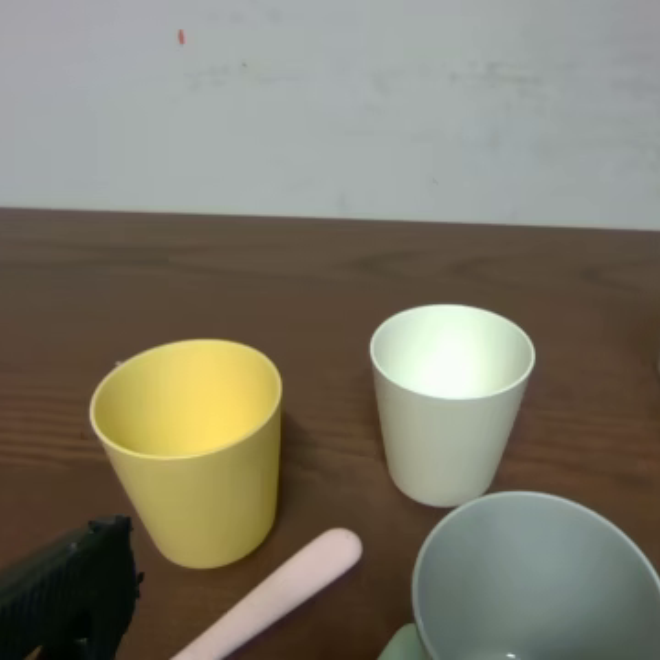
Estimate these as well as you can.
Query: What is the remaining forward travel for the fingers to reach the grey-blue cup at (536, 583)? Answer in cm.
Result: 8.5 cm along the approach axis.
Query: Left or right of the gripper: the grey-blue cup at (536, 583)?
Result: Looks like right.
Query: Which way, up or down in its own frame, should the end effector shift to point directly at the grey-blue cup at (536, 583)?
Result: The gripper should go down.
